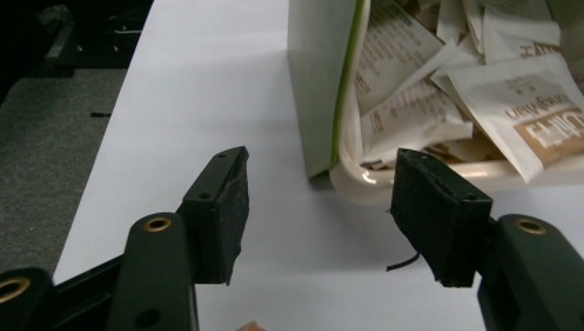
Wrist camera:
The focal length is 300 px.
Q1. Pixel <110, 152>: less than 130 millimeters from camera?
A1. nope

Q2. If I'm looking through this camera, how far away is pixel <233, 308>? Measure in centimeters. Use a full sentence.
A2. Seen from the camera, pixel <233, 308> lies at a depth of 14.2 centimeters.

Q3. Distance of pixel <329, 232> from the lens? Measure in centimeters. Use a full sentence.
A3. Pixel <329, 232> is at a depth of 16.4 centimeters.

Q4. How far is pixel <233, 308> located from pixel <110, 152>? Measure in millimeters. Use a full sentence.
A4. The straight-line distance between pixel <233, 308> and pixel <110, 152> is 122 millimeters.

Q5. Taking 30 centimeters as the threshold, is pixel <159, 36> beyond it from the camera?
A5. nope

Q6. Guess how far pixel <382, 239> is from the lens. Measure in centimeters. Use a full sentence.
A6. Along the camera's viewing axis, pixel <382, 239> is 16.3 centimeters out.

